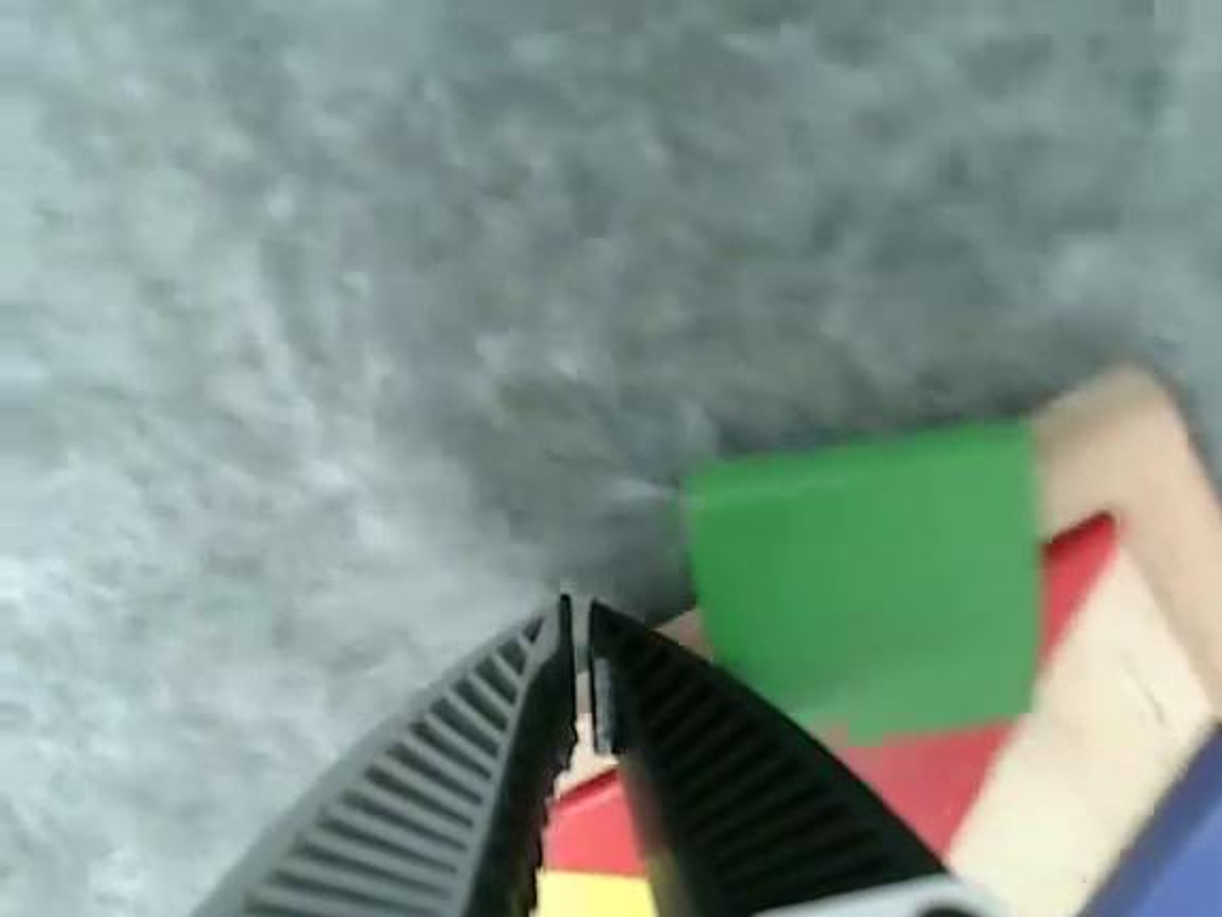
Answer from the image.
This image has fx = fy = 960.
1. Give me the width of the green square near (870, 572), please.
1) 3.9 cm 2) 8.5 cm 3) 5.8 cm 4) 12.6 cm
1
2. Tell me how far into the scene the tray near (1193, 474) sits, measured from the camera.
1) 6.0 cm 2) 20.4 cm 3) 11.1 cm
3
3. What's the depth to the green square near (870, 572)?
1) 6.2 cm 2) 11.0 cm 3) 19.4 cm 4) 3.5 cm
2
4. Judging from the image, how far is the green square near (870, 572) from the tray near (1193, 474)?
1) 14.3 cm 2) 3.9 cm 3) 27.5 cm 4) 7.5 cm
2
